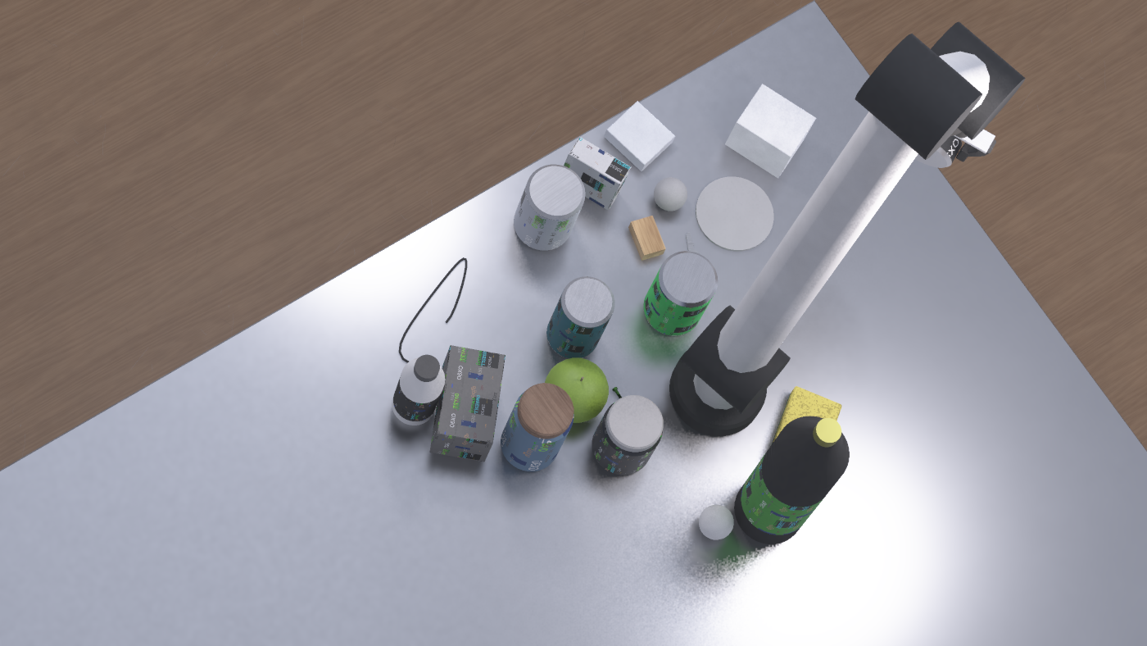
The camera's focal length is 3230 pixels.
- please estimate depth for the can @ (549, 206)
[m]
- The scene depth at the can @ (549, 206) is 3.96 metres.
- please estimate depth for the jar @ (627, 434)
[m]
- The scene depth at the jar @ (627, 434) is 3.88 metres.
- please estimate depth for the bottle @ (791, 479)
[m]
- The scene depth at the bottle @ (791, 479) is 3.75 metres.
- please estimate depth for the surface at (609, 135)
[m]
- The scene depth at the surface at (609, 135) is 4.11 metres.
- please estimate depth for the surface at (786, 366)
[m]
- The scene depth at the surface at (786, 366) is 4.05 metres.
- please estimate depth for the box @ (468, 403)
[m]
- The scene depth at the box @ (468, 403) is 3.89 metres.
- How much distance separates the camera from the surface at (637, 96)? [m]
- From the viewpoint of this photo, the surface at (637, 96) is 4.98 metres away.
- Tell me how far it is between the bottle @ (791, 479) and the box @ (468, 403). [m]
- Measured point to point, the bottle @ (791, 479) and the box @ (468, 403) are 0.41 metres apart.
